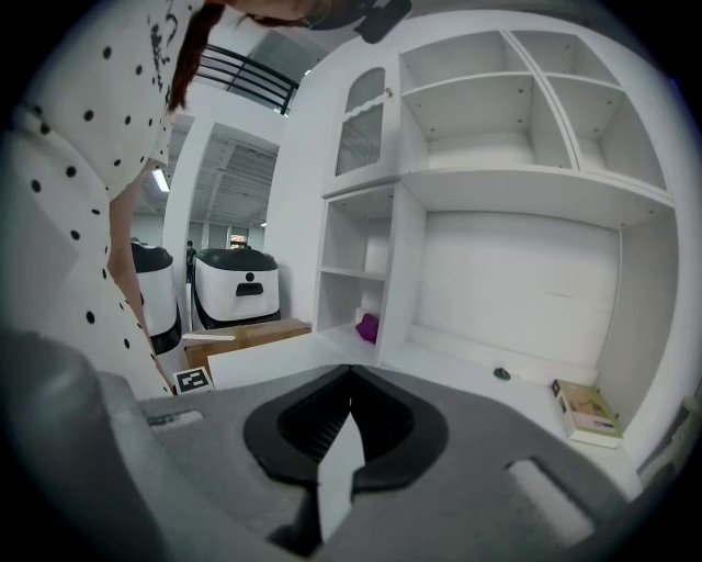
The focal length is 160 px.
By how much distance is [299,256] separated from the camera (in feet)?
3.565

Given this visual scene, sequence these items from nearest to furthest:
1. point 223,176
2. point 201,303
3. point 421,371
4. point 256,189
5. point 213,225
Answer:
point 421,371, point 201,303, point 223,176, point 256,189, point 213,225

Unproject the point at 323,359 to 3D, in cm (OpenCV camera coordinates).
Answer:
(-8.5, 22.1, 43.5)

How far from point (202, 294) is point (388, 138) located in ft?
3.628

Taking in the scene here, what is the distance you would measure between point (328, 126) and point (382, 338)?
134.2cm

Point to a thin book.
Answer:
(584, 413)

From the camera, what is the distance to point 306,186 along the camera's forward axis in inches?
41.29

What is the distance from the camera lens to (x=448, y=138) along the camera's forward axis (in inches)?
18.09

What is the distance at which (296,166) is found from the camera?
1168 mm

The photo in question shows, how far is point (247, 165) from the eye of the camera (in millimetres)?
2089

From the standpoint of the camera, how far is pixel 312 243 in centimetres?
98.8

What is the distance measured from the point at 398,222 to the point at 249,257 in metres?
0.878

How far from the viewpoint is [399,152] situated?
1.139 feet

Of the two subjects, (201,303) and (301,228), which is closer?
(201,303)

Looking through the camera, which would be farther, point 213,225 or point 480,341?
point 213,225

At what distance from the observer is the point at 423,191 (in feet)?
1.303

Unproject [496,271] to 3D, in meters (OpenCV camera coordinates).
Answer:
(0.430, -0.027, 0.408)

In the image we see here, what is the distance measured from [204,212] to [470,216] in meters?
6.320
